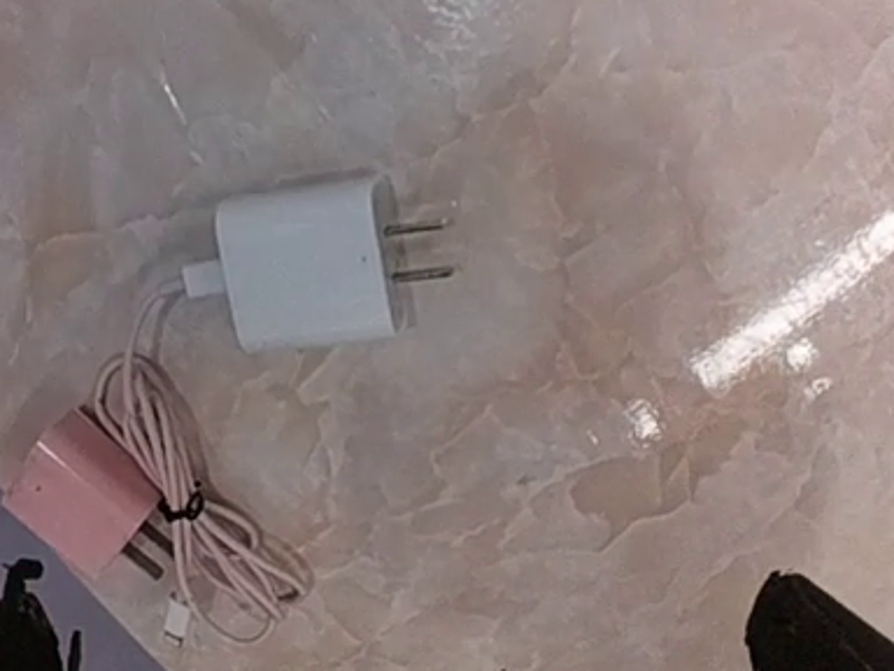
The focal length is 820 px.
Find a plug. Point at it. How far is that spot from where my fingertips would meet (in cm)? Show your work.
Where the fingertips would meet: at (403, 639), depth: about 9.4 cm
Plug: at (310, 271), depth: about 20.7 cm
Forward = object depth - fingertip depth = 20.7 - 9.4 = 11.3 cm
Right of the fingertips: about -2.2 cm
Down from the fingertips: about -4.1 cm
Straight-line distance = sqrt(forward^2 + right^2 + down^2) = sqrt(11.3^2 + (-2.2)^2 + (-4.1)^2) = 12.2 cm
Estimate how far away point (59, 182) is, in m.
0.244
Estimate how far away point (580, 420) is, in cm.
23.1
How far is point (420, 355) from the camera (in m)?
0.235
